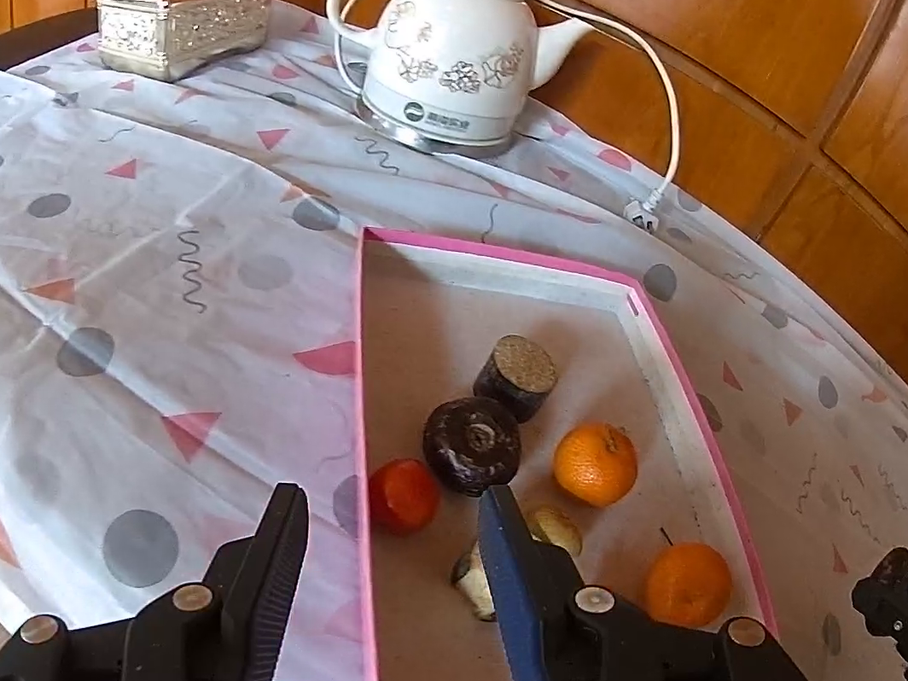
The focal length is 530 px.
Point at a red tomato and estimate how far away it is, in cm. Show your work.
Pixel: (405, 495)
Edges: (404, 458), (404, 534)
Size in pixels = 534 - 458 = 76 px
Actual size ~ 2.8 cm
Depth = focal length * actual size / size in pixels = 530 * 2.8 / 76 = 19.5 cm
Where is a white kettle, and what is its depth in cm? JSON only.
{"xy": [458, 44], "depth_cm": 35.6}
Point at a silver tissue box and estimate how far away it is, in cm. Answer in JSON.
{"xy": [169, 21], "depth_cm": 38.0}
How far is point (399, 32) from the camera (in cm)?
37.0
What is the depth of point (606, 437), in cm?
21.2
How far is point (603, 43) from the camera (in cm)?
42.9
